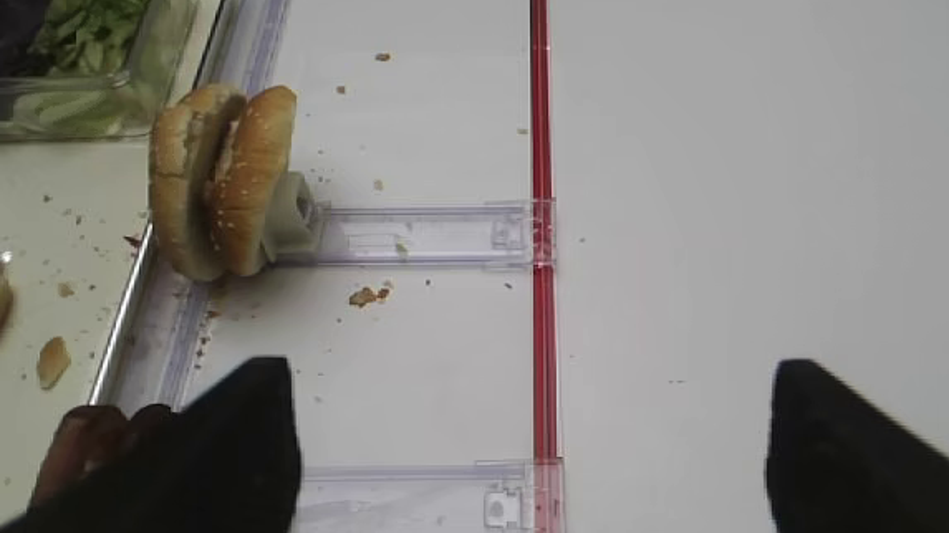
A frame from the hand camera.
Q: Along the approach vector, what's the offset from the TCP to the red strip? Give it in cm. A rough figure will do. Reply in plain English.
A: Around 19cm to go.
